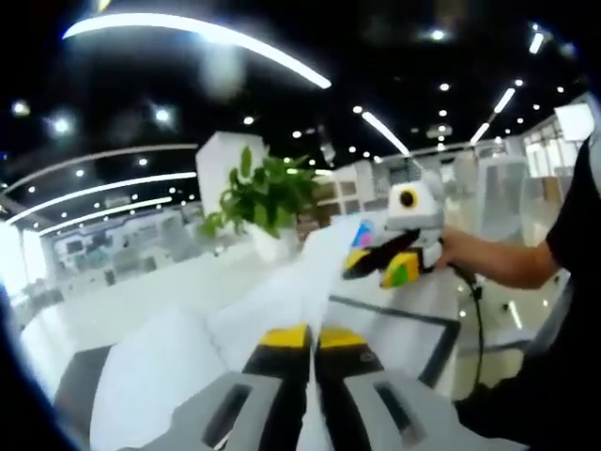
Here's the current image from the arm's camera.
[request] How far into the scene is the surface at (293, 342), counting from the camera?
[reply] It's roughly 8.5 cm from the lens.
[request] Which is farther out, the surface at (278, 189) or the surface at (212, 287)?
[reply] It would be the surface at (278, 189).
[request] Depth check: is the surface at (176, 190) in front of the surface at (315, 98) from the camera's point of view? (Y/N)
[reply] N.
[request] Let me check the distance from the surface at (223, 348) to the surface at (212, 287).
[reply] It comes to 27.4 cm.
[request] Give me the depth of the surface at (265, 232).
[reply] Approximately 56.8 cm.
